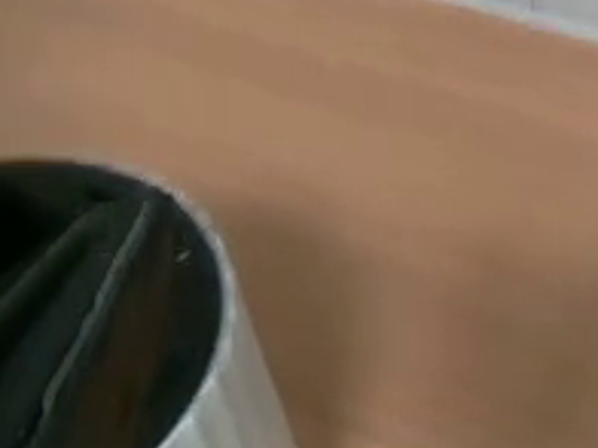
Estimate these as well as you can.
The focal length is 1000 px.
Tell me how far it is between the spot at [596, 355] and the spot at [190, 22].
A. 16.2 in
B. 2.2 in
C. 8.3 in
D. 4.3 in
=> A.
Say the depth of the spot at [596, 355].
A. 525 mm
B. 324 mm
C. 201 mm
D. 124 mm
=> A.
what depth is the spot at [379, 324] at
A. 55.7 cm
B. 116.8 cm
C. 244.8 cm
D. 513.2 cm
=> A.
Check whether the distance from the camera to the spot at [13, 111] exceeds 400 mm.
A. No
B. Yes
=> B.
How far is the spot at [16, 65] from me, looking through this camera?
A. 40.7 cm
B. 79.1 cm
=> B.
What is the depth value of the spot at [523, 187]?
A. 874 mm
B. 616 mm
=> B.
